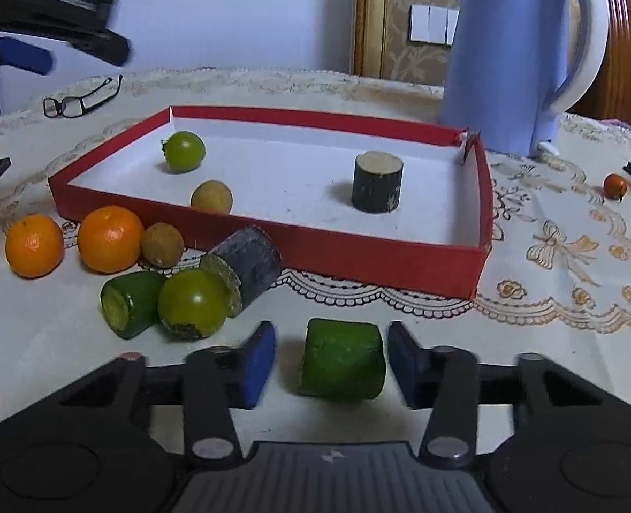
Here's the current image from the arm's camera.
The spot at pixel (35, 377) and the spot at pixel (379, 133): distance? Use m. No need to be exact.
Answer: 0.33 m
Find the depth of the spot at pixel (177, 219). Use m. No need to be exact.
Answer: 0.23 m
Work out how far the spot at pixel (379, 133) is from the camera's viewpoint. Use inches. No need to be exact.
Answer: 14 in
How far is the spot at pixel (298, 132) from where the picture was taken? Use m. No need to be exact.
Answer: 0.37 m
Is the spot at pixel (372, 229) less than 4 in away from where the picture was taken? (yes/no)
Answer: no
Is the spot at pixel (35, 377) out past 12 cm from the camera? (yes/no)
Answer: yes
